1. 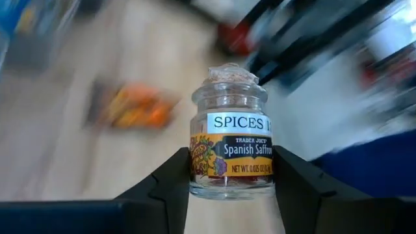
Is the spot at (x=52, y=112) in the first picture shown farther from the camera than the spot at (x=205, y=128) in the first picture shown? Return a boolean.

true

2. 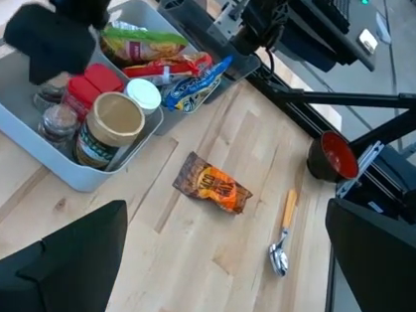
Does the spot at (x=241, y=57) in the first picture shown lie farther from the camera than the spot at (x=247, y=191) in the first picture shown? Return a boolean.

true

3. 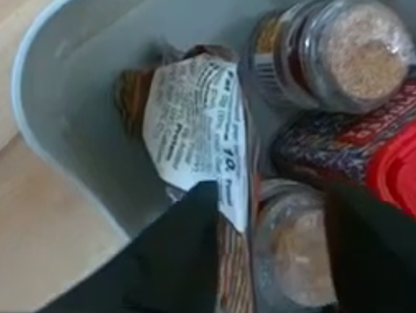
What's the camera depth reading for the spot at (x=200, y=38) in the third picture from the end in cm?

Estimated at 48.0 cm.

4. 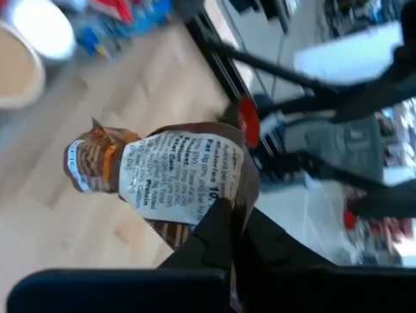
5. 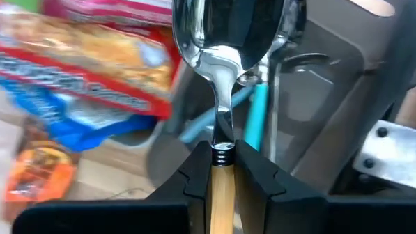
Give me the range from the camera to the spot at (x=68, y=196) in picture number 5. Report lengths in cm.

I'd say 27.6 cm.

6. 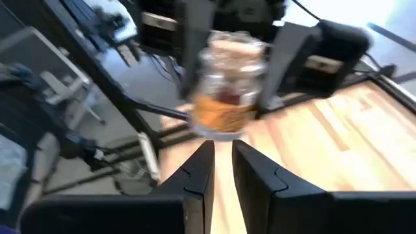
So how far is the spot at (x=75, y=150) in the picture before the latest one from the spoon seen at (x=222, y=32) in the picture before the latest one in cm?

About 10.0 cm, straight-line.

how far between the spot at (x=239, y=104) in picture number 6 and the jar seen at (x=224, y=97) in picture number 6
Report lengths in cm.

Approximately 0.9 cm.

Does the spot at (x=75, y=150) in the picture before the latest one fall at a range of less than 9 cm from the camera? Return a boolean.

false

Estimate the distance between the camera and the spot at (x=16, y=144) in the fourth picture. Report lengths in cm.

Close to 27.9 cm.

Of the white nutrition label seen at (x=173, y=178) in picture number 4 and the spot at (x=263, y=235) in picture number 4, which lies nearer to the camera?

The spot at (x=263, y=235) in picture number 4 is closer to the camera.

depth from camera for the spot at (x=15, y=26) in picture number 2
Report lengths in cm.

It's roughly 23.3 cm from the lens.

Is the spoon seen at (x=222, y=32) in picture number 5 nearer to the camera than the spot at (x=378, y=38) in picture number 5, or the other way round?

Looks like the spoon seen at (x=222, y=32) in picture number 5.

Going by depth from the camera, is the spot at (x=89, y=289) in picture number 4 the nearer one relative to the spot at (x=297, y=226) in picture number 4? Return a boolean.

true

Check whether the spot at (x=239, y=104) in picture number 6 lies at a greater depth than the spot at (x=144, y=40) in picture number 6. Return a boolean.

false

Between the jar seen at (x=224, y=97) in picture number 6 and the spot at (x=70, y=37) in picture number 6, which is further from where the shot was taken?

The spot at (x=70, y=37) in picture number 6 is further.

